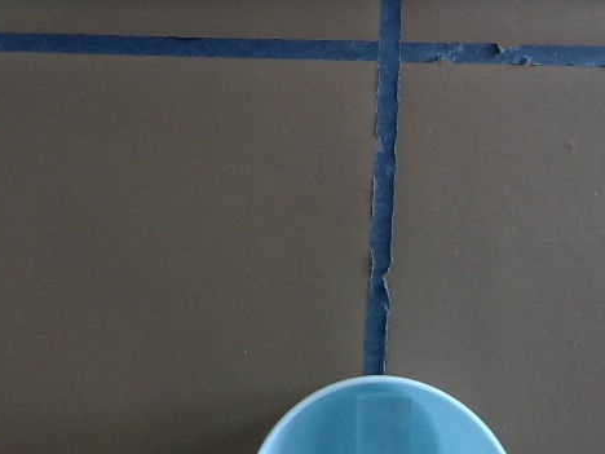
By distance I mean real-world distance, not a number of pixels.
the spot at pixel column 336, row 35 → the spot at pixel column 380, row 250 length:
10.1 cm
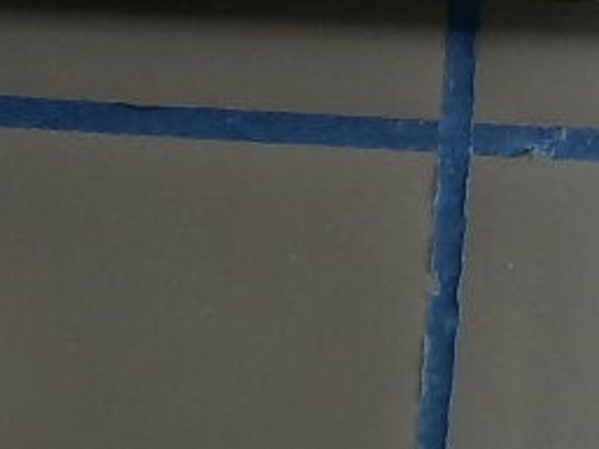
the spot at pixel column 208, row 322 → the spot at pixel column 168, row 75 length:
7.7 cm
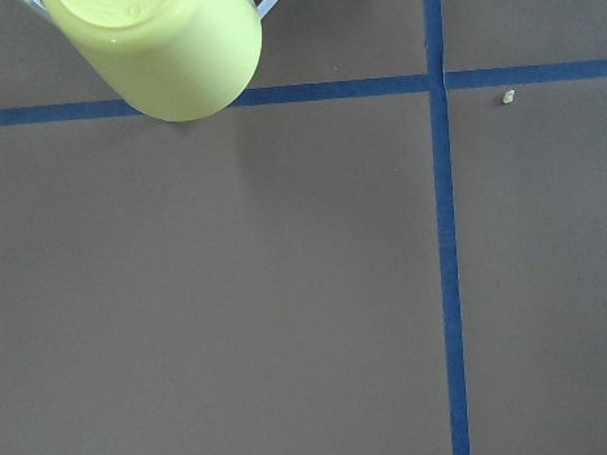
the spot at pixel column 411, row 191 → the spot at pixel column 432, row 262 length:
4.2 cm
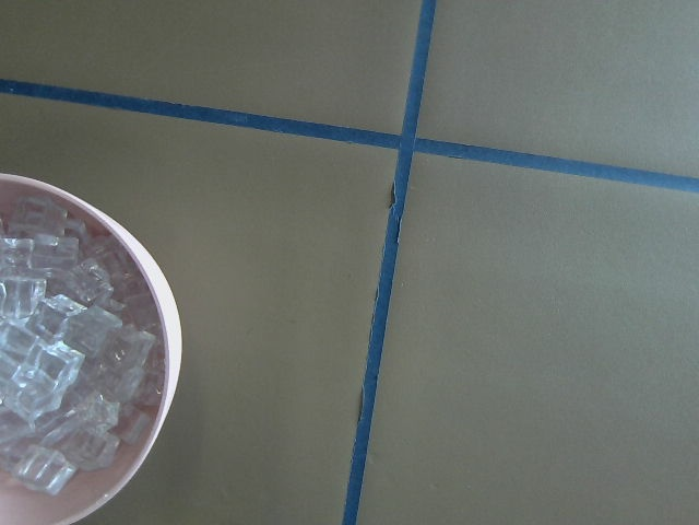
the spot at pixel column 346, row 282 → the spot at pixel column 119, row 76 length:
22.2 cm
